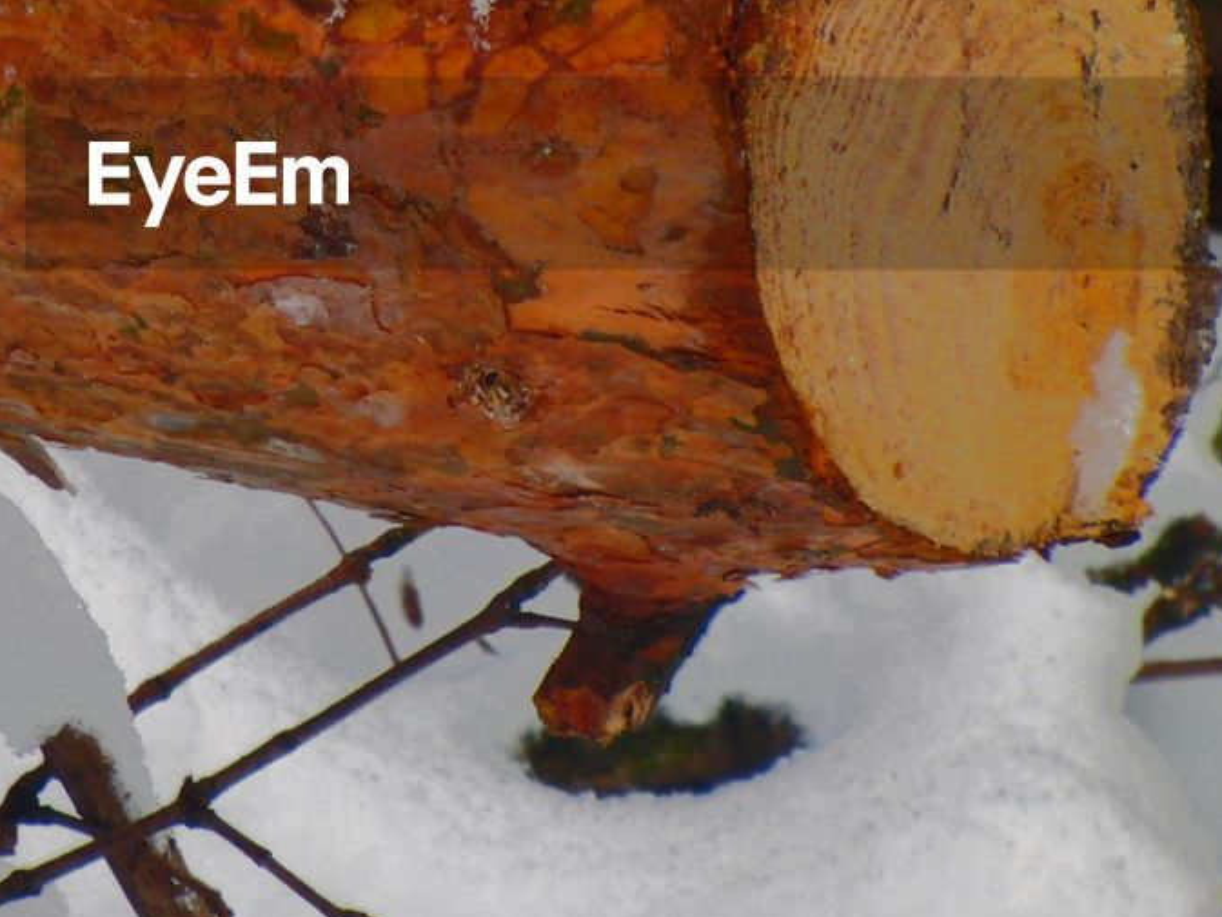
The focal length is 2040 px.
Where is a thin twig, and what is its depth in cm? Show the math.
Pixel: (276, 612)
Endpoints: (126, 703), (423, 523)
Size in the image = sqrt((423 - 126)**2 + (703 - 523)**2) = 347 px
True size ~ 8.5 cm
Distance = focal length * true size / size in the image = 2040 * 8.5 / 347 = 50.0 cm
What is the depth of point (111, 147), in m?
0.28
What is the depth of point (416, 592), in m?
0.59
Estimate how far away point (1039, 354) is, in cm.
31.1
